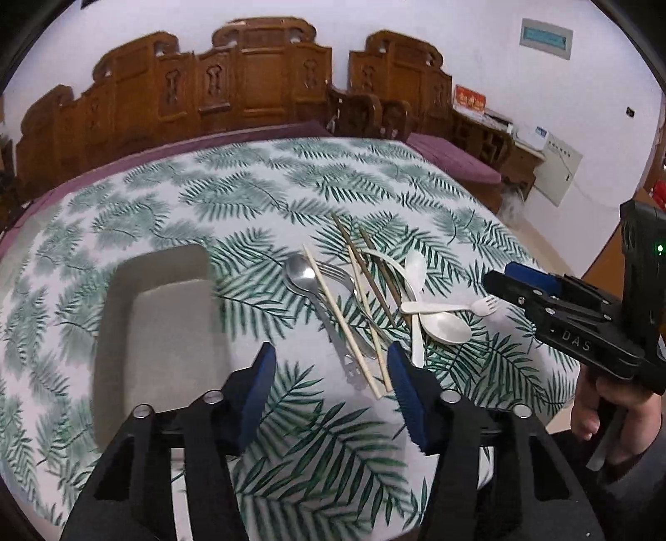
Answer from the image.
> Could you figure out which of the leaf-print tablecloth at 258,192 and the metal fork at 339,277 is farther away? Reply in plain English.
From the camera's viewpoint, the farther of the leaf-print tablecloth at 258,192 and the metal fork at 339,277 is the leaf-print tablecloth.
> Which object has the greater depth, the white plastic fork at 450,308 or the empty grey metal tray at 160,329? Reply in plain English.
Ranking the white plastic fork at 450,308 and the empty grey metal tray at 160,329 by depth, the farther comes out as the white plastic fork.
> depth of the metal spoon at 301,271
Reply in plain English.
In this image, the depth of the metal spoon at 301,271 is roughly 28.1 centimetres.
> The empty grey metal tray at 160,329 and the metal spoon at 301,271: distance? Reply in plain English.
The distance separating the empty grey metal tray at 160,329 and the metal spoon at 301,271 is roughly 16.9 centimetres.
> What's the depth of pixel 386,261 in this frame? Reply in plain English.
Relative to the camera, pixel 386,261 sits at a depth of 32.9 centimetres.
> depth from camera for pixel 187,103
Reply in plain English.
From the viewpoint of this photo, pixel 187,103 is 87.2 centimetres away.
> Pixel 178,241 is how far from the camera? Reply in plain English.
Pixel 178,241 sits 32.0 centimetres from the camera.
